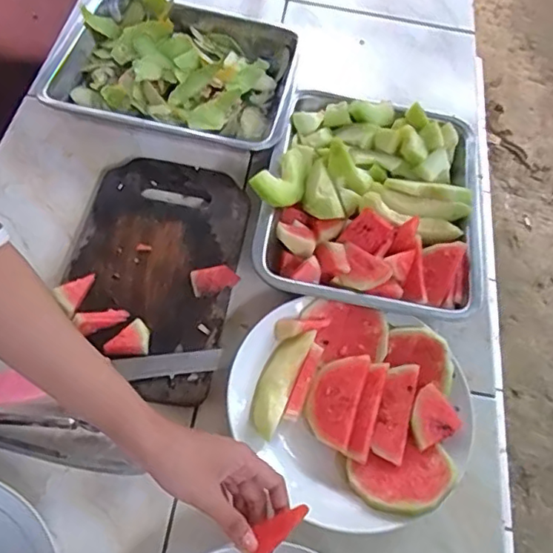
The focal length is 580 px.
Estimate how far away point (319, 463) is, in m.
0.529
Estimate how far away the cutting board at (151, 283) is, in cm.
61.0
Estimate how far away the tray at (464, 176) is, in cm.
66.4
